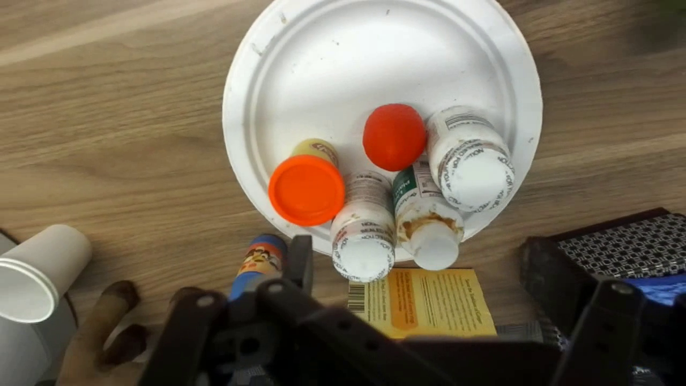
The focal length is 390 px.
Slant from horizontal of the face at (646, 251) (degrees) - 88°
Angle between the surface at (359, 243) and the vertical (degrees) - 89°
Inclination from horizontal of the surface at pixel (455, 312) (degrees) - 90°
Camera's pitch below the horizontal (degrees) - 61°
